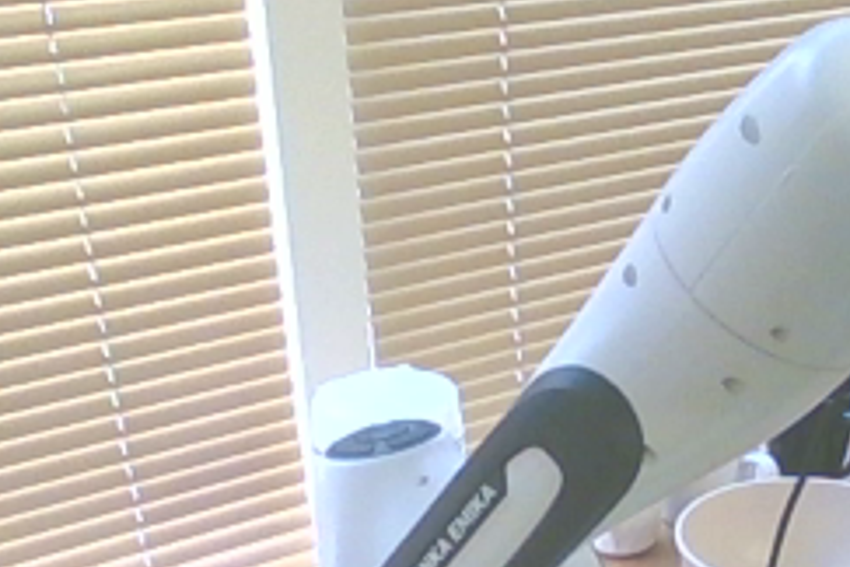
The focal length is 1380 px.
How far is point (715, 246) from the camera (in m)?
0.53
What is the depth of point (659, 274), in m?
0.56
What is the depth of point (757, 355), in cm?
54.8
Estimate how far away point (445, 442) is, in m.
0.77
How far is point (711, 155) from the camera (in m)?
0.54
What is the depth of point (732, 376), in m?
0.56
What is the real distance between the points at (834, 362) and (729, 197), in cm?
8.1
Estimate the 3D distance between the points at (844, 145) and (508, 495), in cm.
19.9
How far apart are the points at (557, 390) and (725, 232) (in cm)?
9.5
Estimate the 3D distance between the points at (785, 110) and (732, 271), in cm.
6.2
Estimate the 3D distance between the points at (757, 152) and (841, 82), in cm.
3.9
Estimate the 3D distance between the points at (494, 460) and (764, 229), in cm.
15.1
